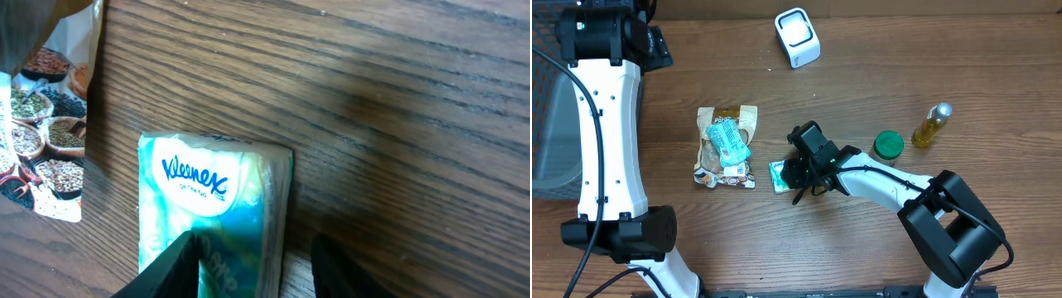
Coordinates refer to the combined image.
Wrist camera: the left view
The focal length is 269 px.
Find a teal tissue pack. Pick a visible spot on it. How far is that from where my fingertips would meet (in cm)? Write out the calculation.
Where the fingertips would meet: pixel (262, 246), depth ≈ 9.5 cm
Teal tissue pack: pixel (216, 206), depth ≈ 8.6 cm
Forward = object depth - fingertip depth = 8.6 - 9.5 = -0.9 cm
Right of the fingertips ≈ -1.5 cm
Down from the fingertips ≈ -1.6 cm
Total distance = √(forward² + right² + down²) = √((-0.9)² + (-1.5)² + (-1.6)²) = 2.4 cm
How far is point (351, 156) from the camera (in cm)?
9.2
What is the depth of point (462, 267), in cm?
8.2
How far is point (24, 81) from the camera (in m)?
0.11
